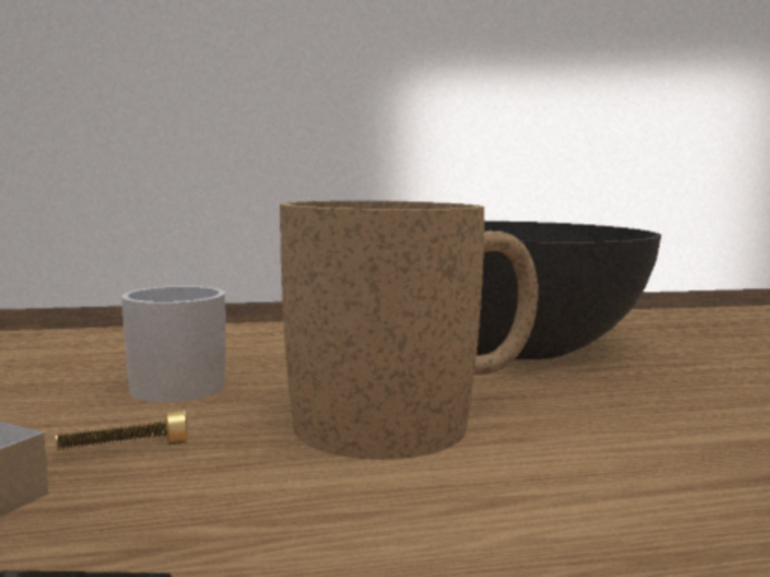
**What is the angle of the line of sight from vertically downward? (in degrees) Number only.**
81

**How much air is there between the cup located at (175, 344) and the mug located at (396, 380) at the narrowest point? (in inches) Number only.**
2

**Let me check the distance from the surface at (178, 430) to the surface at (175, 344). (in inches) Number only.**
3

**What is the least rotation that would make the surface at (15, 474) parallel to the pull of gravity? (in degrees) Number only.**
0

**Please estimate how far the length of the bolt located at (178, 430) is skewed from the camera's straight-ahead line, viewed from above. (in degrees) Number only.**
67

